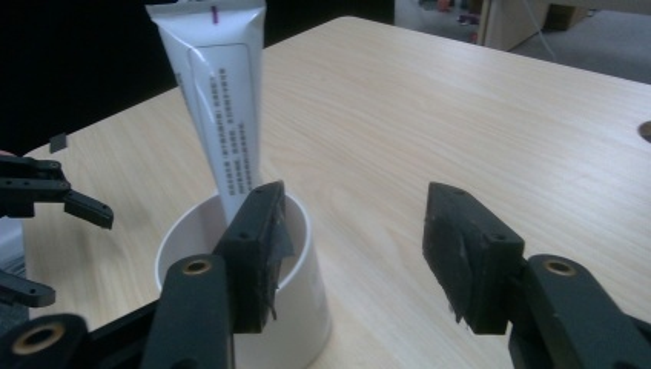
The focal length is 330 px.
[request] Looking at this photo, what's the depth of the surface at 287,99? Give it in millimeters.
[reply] approximately 446 millimeters
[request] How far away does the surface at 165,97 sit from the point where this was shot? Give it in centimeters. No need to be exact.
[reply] approximately 50 centimeters
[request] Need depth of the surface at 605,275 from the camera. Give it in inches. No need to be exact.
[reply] approximately 9 inches
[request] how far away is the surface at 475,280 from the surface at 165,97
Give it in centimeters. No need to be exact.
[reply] approximately 53 centimeters
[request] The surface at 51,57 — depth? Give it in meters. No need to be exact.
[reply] approximately 0.49 meters
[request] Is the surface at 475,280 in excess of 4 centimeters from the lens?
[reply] yes
